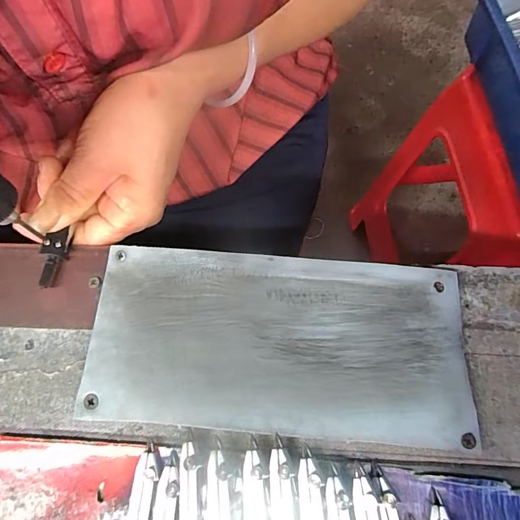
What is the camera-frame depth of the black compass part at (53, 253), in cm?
23.3
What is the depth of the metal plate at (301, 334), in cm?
21.3
